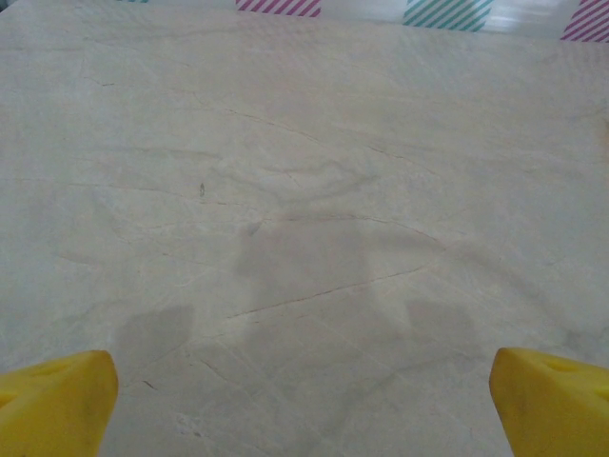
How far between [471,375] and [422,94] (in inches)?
8.80

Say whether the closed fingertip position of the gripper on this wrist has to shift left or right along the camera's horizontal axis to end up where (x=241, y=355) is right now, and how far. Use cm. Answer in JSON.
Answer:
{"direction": "left", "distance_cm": 2.5}

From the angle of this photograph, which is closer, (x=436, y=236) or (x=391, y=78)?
(x=436, y=236)

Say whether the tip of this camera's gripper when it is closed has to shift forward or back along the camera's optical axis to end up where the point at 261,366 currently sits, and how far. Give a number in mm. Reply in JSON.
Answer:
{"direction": "forward", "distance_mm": 60}

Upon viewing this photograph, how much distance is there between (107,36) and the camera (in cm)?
32.4

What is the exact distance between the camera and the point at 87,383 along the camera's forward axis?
0.270ft

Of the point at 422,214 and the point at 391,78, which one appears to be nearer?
the point at 422,214

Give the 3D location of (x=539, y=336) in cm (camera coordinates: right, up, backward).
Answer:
(11.1, -4.9, -17.0)

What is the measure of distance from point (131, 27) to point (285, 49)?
5.67 inches

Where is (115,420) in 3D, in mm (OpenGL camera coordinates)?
(-68, -70, -136)

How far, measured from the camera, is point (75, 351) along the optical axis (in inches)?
5.95

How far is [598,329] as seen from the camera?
0.175 m

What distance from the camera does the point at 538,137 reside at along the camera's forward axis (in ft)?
0.896

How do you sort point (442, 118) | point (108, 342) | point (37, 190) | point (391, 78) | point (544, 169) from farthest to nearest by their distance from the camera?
1. point (391, 78)
2. point (442, 118)
3. point (544, 169)
4. point (37, 190)
5. point (108, 342)

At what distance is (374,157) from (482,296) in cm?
10.9

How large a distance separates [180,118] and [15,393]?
8.52 inches

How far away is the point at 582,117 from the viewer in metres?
0.295

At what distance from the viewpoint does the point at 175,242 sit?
0.622ft

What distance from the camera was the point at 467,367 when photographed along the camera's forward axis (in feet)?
0.520

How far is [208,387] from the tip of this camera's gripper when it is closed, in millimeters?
70

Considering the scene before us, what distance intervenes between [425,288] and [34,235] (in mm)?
197

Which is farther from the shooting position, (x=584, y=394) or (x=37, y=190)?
(x=37, y=190)

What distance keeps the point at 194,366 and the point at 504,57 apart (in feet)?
1.257

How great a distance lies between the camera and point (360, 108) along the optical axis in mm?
280

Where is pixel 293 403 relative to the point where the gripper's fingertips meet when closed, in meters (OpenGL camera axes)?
(-0.003, -0.032, -0.052)

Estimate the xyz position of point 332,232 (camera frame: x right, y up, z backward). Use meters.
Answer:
(0.018, -0.002, -0.201)

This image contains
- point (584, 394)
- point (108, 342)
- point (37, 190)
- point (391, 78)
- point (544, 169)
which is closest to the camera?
point (584, 394)
